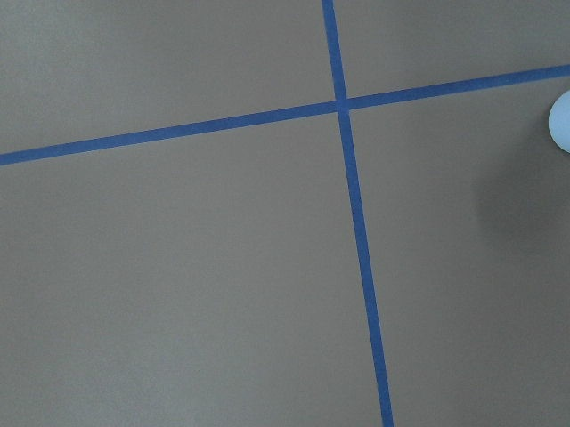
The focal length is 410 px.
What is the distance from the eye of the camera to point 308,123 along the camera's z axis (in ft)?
1.194

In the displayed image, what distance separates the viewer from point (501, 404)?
1.218 ft

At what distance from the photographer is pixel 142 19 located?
0.366 m

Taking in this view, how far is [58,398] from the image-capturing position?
386 millimetres

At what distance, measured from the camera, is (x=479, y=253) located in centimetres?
36.5

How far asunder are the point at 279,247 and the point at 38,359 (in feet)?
0.817

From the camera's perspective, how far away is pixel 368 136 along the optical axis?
0.363 m

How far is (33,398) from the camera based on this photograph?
387 mm

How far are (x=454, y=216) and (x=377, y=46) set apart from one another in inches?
6.44

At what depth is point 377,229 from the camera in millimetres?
367

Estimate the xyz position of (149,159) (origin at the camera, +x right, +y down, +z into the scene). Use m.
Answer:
(-0.122, -0.050, 0.371)

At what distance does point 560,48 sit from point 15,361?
566mm

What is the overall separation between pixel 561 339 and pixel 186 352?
337 millimetres

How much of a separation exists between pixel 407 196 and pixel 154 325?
10.10 inches

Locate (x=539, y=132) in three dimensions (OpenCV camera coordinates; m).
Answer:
(0.221, -0.071, 0.358)

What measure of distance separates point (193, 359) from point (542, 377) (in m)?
0.316

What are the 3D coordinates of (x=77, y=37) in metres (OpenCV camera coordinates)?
(-0.185, -0.159, 0.369)

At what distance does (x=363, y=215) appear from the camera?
36.7cm
